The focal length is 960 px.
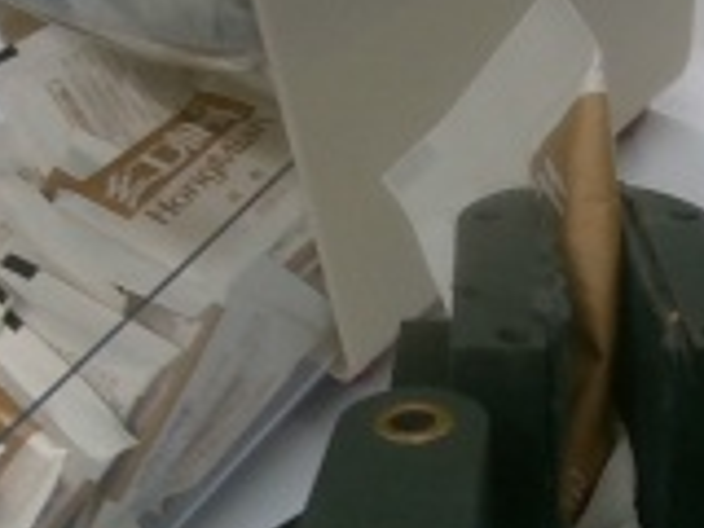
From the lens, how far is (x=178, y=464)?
0.201 meters

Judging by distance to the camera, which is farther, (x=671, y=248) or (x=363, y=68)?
(x=363, y=68)

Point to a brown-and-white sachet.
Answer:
(569, 253)

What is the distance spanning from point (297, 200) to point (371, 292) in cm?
2.6

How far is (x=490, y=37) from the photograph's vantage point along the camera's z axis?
8.19 inches

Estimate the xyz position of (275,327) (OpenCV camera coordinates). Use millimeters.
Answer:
(-15, 13, 203)

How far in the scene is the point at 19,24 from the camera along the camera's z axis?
258 millimetres

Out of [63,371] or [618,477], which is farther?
[63,371]

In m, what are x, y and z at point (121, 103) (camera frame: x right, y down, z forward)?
(-0.056, -0.040, 0.246)

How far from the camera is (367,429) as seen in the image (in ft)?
0.232

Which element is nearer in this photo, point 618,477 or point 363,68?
point 618,477

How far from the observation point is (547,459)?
0.254ft

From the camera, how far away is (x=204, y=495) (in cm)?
21.3

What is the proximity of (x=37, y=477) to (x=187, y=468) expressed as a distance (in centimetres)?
3.2

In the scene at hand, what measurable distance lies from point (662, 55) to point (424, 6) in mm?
115

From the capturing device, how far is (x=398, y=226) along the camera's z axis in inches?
8.41

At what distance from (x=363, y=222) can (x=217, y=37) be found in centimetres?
5.6

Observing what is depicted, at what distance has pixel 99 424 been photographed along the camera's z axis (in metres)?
0.194
